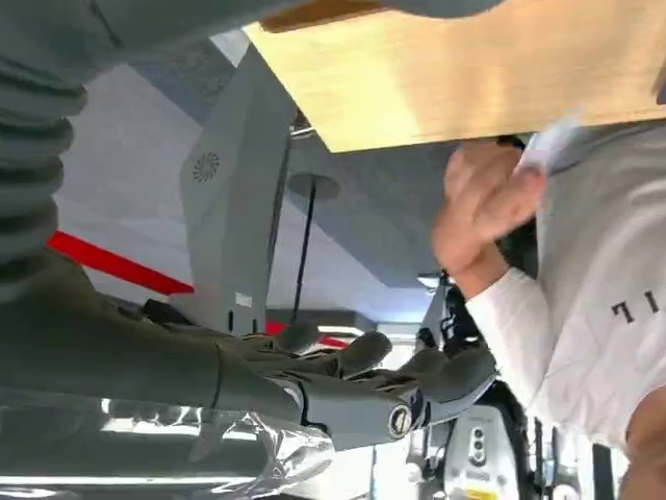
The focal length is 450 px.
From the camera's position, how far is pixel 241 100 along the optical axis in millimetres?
1284

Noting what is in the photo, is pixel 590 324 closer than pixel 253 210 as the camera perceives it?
Yes

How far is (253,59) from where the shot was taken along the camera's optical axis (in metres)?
1.340

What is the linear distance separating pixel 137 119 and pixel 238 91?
0.971 m

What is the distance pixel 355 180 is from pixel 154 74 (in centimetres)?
105.5

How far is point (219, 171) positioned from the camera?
1232mm

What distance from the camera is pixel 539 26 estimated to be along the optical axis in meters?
0.392

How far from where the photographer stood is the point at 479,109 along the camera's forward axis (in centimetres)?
51.2

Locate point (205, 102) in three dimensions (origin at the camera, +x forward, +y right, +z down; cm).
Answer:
(185.5, -51.6, -59.8)

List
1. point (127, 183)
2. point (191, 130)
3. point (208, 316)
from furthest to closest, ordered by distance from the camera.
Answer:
1. point (127, 183)
2. point (191, 130)
3. point (208, 316)

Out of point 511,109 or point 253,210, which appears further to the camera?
point 253,210

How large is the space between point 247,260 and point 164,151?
1359 mm

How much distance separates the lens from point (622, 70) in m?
0.426

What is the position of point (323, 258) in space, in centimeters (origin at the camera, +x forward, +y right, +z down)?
(378.5, -7.9, 7.5)

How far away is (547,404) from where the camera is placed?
0.690 metres

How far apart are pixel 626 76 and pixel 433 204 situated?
2.106 metres

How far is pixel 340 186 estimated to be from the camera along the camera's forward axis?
245.1 cm

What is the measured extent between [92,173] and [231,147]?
72.44 inches

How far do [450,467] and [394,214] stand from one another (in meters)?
1.446

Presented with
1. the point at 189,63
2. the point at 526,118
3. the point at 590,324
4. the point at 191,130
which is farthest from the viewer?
the point at 191,130

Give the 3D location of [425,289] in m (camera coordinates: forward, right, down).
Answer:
(4.340, 0.896, 0.380)

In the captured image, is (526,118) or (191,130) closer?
(526,118)

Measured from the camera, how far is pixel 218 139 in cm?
127.5
